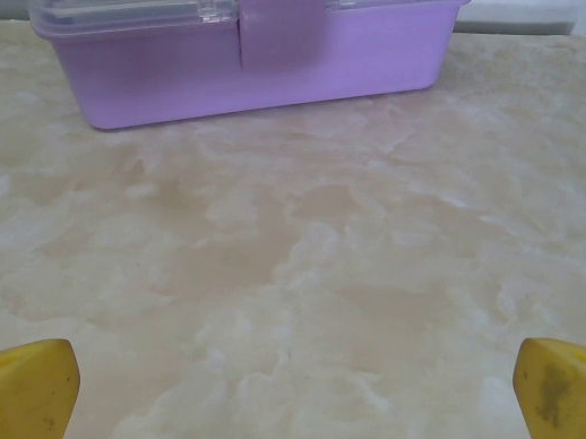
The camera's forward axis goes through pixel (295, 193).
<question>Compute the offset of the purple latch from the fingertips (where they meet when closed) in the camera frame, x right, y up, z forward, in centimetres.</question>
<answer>(-0.9, 13.5, 15.1)</answer>
